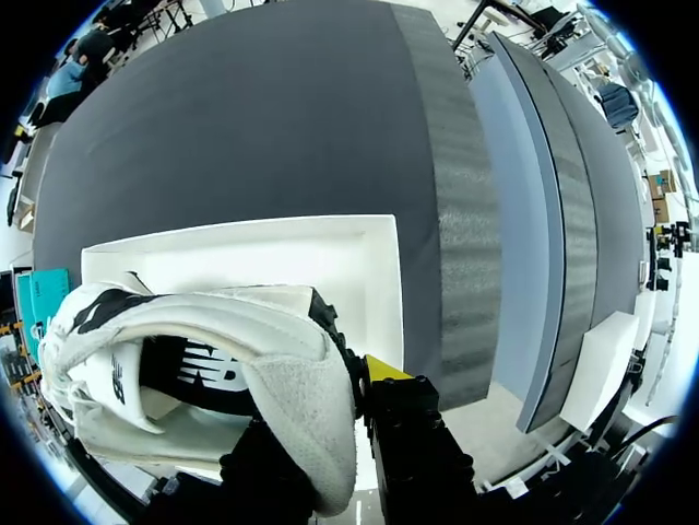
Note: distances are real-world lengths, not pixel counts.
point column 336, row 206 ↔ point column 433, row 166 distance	6.4 inches
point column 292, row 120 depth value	11.5 inches
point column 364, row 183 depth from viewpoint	12.0 inches
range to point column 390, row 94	11.9 inches
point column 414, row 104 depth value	12.0 inches
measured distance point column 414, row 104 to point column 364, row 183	7.1 inches
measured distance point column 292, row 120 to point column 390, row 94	6.7 inches
